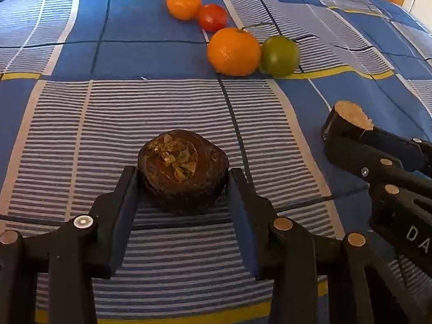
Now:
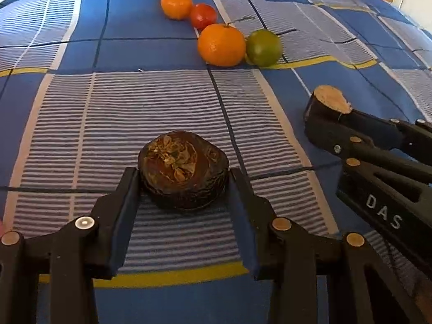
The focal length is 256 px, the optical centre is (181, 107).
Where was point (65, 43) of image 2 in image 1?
[61, 45]
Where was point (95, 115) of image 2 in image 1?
[92, 129]
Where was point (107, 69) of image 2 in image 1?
[106, 77]
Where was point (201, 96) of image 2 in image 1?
[211, 111]
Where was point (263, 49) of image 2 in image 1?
[279, 57]
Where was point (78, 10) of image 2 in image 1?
[76, 8]
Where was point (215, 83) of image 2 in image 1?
[227, 95]
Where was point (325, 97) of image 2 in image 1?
[346, 113]
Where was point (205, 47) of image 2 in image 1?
[216, 55]
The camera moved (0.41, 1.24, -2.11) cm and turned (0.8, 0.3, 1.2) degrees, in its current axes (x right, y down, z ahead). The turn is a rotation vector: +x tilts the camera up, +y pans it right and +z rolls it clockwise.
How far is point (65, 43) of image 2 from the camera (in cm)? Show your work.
Match in image 1: (61, 45)
Lens distortion: too large to triangulate
Estimated depth ≈ 22.2 cm
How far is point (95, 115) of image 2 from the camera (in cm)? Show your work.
Match in image 1: (92, 129)
Lens distortion: too large to triangulate
Estimated depth ≈ 16.0 cm
